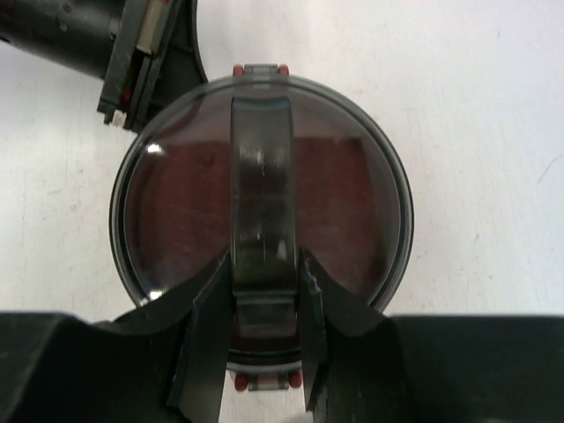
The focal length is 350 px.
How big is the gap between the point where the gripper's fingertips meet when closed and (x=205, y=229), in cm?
3.2

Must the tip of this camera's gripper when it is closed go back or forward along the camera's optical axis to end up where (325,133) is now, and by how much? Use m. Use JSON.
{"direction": "forward", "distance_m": 0.018}

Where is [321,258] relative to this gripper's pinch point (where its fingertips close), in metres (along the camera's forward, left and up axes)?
(0.006, -0.024, -0.002)

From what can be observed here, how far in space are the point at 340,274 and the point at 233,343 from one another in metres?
0.055

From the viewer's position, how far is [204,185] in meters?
0.161

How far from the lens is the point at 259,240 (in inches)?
4.71

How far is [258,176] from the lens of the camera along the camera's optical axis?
12.5cm

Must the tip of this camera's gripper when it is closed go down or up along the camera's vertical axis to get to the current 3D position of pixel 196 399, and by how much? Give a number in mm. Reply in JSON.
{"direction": "down", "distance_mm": 20}

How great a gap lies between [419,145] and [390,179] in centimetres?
18.7

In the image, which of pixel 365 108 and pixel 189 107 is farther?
pixel 365 108

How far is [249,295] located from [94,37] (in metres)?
0.167

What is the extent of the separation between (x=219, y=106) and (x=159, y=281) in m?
0.088

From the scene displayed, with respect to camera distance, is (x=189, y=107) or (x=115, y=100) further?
(x=115, y=100)

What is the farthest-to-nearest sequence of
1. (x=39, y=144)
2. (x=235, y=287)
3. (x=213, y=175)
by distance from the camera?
1. (x=39, y=144)
2. (x=213, y=175)
3. (x=235, y=287)

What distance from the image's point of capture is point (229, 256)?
13.1 centimetres

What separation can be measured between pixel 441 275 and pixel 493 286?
0.155ft

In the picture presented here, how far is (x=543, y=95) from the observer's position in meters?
0.344

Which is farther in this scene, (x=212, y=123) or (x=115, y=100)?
(x=115, y=100)

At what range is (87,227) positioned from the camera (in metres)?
0.301

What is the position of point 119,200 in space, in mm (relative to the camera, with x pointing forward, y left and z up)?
(159, 75, 8)

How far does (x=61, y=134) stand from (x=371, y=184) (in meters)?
0.298

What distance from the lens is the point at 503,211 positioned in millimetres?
317

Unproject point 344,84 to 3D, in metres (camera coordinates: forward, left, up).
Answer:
(0.338, -0.061, 0.130)

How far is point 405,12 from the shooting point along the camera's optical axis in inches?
14.10

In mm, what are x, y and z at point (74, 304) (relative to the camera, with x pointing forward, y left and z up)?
(287, 175, -74)

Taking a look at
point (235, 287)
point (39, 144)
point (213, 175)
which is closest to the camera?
point (235, 287)

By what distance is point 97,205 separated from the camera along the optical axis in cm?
30.5
